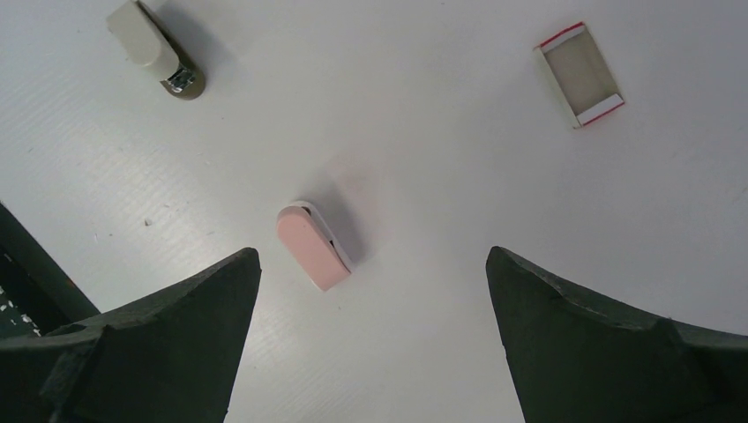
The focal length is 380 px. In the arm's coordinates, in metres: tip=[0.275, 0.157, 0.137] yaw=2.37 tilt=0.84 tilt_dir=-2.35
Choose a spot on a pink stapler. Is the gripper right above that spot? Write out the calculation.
Pink stapler: at (313, 248)
Going straight down, the gripper lands at: (370, 225)
Error right in the picture ≈ -0.037 m
Error up in the picture ≈ -0.012 m
Picture right, in the arm's axes = (cos(yaw), sin(yaw)) = (cos(2.37), sin(2.37)) = (-0.717, 0.697)
Picture up, in the arm's axes = (-sin(yaw), cos(yaw)) = (-0.697, -0.717)
Move = error right · picture right + error up · picture up = -0.037 · (-0.717, 0.697) + (-0.012) · (-0.697, -0.717) = (0.035, -0.017) m
Goal = tip + move = (0.275, 0.157) + (0.035, -0.017) = (0.310, 0.140) m
Distance to move = √(0.035² + (-0.017)²) = 0.039 m
Lined up (within 0.02 m)? 0.039 ≥ 0.02, so no
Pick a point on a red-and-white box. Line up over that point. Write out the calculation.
Red-and-white box: at (579, 74)
Going straight down, the gripper lands at: (370, 225)
Error right in the picture ≈ 0.154 m
Error up in the picture ≈ 0.112 m
Picture right, in the arm's axes = (cos(yaw), sin(yaw)) = (cos(2.37), sin(2.37)) = (-0.717, 0.697)
Picture up, in the arm's axes = (-sin(yaw), cos(yaw)) = (-0.697, -0.717)
Move = error right · picture right + error up · picture up = 0.154 · (-0.717, 0.697) + 0.112 · (-0.697, -0.717) = (-0.188, 0.027) m
Goal = tip + move = (0.275, 0.157) + (-0.188, 0.027) = (0.087, 0.184) m
Distance to move = √((-0.188)² + 0.027²) = 0.190 m
Lined up to begin with (within 0.02 m)? 0.190 ≥ 0.02, so no
